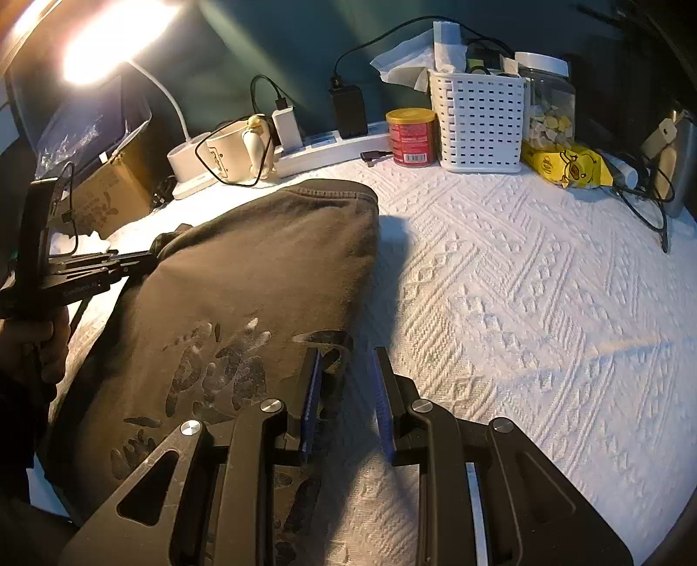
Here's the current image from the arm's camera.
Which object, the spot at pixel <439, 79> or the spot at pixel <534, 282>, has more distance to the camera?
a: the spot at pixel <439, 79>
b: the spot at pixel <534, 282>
a: the spot at pixel <439, 79>

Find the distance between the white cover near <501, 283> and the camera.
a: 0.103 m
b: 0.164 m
b: 0.164 m

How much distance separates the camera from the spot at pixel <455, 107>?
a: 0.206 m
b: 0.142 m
a: 0.206 m

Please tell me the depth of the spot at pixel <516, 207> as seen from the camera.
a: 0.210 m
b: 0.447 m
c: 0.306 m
a: 0.210 m

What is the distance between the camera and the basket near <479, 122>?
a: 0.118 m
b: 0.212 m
b: 0.212 m

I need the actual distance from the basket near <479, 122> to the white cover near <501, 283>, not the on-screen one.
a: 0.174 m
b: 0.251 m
a: 0.174 m

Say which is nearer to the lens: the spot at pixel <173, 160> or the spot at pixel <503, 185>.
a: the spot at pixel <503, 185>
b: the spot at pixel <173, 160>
a: the spot at pixel <503, 185>

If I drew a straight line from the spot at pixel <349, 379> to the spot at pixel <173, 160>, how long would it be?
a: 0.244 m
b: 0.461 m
b: 0.461 m

